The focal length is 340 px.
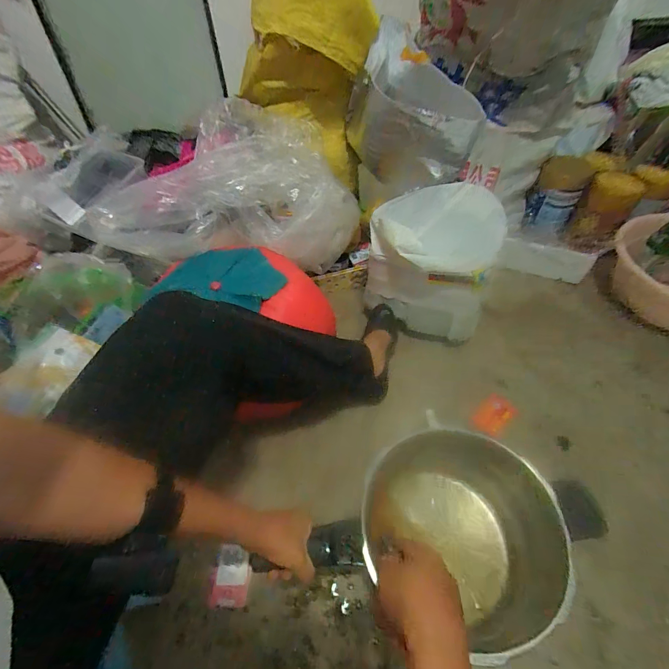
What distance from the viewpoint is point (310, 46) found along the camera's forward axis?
32.77 inches

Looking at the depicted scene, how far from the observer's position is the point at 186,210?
726mm

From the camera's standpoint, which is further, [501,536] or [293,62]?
[293,62]

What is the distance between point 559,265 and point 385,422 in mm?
680

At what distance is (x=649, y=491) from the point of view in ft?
2.05

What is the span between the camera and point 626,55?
113.1 centimetres

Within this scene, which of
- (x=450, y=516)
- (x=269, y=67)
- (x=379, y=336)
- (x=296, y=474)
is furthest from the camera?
(x=269, y=67)

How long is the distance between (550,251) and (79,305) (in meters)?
1.17

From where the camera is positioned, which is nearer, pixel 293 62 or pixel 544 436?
pixel 544 436

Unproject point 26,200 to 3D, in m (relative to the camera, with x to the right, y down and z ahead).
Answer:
(-0.735, -0.320, 0.804)

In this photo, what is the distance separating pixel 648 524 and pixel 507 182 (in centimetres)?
87.6

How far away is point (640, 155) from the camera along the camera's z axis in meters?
1.08

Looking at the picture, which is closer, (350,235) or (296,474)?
(296,474)

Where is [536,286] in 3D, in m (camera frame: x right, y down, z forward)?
(0.568, -0.136, 0.948)

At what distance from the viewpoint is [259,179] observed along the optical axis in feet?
2.37

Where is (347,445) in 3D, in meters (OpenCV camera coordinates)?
(0.027, 0.228, 0.693)

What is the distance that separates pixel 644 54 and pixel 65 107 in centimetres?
198.4

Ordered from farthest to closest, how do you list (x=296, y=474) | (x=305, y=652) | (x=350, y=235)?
1. (x=350, y=235)
2. (x=296, y=474)
3. (x=305, y=652)

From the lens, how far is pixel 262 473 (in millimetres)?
626

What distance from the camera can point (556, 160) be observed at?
3.310 ft

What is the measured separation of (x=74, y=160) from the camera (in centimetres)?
90.7

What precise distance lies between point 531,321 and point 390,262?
1.449ft

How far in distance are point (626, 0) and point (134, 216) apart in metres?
1.60
